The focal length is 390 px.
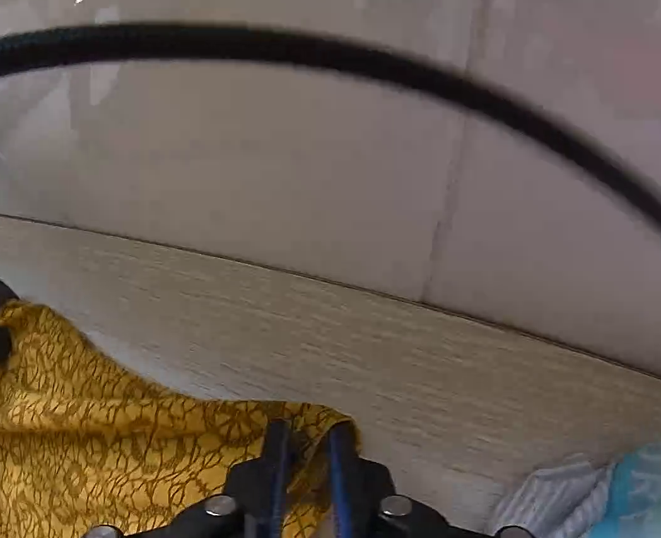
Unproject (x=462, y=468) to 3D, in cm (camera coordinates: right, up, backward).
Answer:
(4.8, -6.9, -12.0)

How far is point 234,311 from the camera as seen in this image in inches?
6.30

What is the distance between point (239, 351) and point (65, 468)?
0.093 m

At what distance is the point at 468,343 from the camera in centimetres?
14.3

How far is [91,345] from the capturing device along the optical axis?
0.528 ft

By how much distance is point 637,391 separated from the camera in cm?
12.3

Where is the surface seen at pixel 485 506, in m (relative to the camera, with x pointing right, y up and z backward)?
(0.057, -0.082, -0.112)

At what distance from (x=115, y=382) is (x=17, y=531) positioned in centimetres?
9.4

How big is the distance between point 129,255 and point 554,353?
0.670ft

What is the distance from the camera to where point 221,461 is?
12.2 cm

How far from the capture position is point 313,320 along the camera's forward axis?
154 millimetres

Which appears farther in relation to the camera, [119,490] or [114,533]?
[119,490]

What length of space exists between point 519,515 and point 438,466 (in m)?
0.038

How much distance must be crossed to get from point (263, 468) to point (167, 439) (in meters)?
0.062

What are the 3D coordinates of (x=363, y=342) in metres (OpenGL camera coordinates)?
(0.013, -0.028, -0.148)

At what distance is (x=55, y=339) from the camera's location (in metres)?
0.161

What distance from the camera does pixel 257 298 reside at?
6.37 inches

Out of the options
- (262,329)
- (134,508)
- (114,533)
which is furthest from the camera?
(262,329)

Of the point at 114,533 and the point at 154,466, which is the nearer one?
the point at 114,533

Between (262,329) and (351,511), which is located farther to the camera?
(262,329)

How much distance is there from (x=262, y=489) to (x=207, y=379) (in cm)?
8.0

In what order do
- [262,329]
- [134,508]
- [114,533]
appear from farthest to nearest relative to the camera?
1. [262,329]
2. [134,508]
3. [114,533]

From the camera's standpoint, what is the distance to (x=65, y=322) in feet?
0.551
